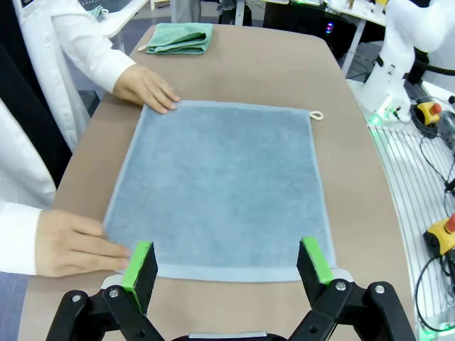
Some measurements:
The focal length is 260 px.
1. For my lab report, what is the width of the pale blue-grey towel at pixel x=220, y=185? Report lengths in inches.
13.5
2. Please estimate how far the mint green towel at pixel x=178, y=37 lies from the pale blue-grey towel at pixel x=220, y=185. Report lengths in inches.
19.5
